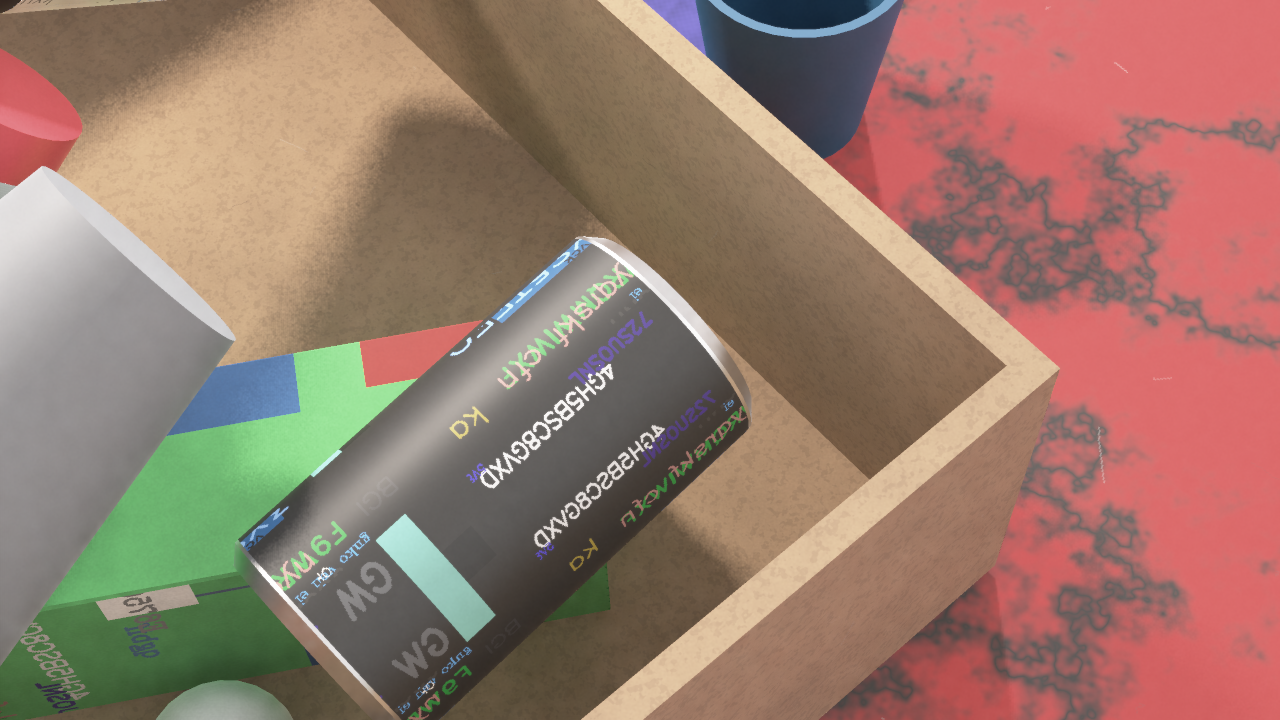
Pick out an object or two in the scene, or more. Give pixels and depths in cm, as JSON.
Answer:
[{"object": "can", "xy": [498, 482], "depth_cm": 46.7}]

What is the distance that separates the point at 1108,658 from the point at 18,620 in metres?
0.307

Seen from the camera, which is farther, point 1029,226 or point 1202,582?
point 1029,226

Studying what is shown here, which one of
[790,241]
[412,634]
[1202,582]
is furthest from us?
[1202,582]

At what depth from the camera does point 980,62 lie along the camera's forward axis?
0.693 m

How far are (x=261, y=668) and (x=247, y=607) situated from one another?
0.044m

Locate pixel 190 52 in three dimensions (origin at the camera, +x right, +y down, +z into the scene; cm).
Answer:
(-15.7, -10.7, 69.6)

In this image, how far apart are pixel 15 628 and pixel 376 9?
0.303m

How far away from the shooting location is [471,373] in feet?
1.574

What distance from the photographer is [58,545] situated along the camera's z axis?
0.466 m

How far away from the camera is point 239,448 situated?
538 mm

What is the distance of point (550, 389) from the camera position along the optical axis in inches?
18.60

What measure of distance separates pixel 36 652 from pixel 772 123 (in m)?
0.244

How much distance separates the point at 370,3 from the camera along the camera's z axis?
2.314ft

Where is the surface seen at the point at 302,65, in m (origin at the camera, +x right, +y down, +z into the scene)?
(-0.117, -0.102, 0.692)

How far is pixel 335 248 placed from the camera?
65.4cm

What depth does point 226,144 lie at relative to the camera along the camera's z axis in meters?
0.676

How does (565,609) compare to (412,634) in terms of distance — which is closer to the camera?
(412,634)
